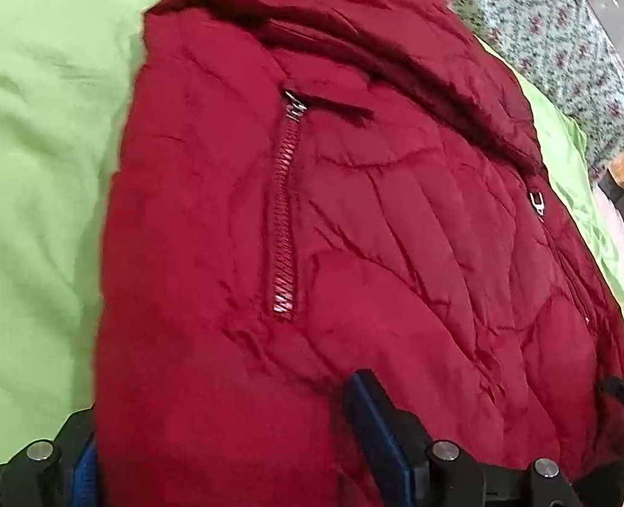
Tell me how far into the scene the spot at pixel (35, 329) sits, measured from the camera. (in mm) 113
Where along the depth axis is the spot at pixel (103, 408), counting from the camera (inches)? 3.0
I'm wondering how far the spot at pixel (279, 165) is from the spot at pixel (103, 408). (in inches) 5.2
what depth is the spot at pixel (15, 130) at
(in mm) 137
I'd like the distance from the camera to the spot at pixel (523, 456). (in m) 0.213
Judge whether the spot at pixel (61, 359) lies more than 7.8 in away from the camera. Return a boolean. false
